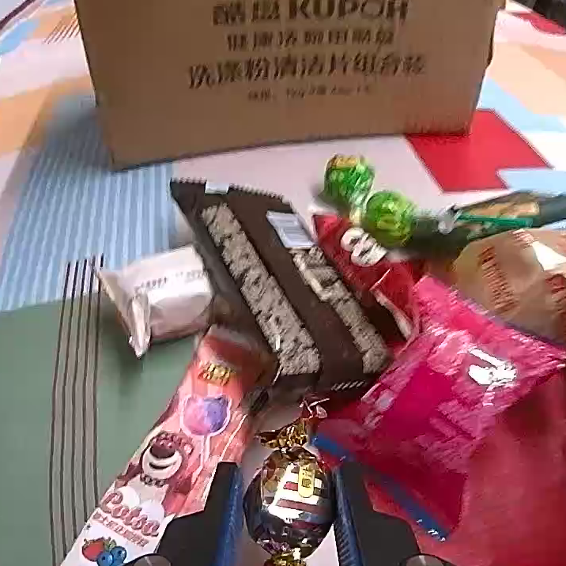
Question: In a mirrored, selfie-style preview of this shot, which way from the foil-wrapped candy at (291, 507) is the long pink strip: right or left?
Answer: right

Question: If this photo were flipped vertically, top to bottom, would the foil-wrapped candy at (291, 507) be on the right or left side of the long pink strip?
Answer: right

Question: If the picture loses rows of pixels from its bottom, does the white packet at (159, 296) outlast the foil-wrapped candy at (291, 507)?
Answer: yes

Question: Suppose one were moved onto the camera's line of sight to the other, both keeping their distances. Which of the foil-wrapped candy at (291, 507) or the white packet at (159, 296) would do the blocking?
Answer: the foil-wrapped candy

